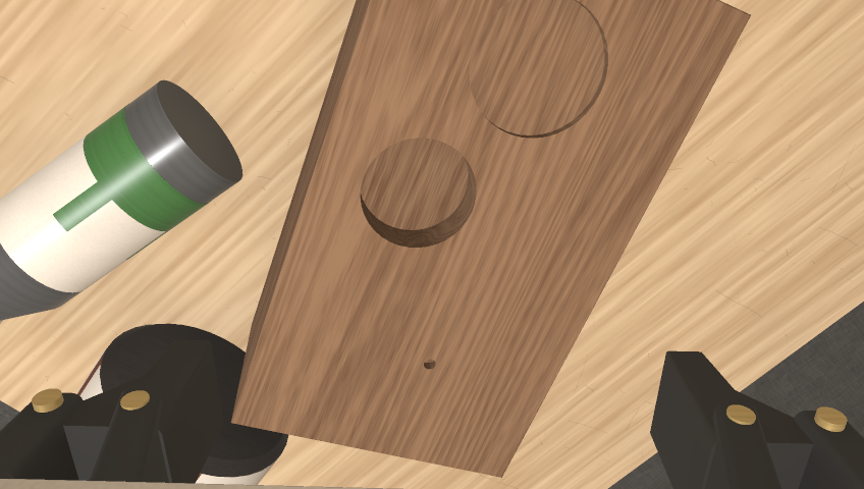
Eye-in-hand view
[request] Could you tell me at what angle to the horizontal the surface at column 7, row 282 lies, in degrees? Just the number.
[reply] 2
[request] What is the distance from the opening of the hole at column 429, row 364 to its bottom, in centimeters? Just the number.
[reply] 0.4
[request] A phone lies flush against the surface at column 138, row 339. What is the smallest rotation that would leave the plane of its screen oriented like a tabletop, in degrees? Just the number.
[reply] 90
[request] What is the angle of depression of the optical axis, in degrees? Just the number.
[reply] 64
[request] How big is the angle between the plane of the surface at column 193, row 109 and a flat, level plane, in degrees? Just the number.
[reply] 90
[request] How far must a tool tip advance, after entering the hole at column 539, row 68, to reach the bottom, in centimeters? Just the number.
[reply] 0.3
